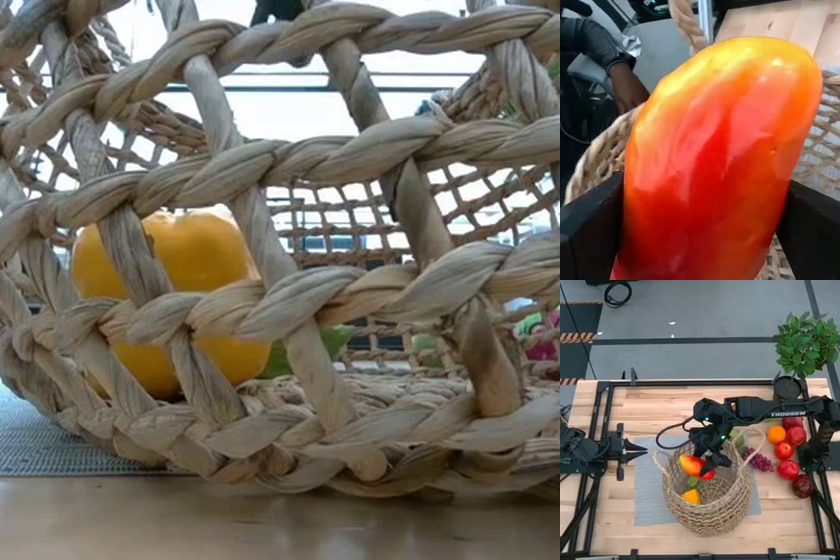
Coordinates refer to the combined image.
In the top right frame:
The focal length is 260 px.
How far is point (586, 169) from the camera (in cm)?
19.7
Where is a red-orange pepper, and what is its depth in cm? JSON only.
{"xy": [717, 161], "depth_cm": 7.1}
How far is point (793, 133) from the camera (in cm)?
7.3
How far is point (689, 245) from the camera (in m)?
0.075
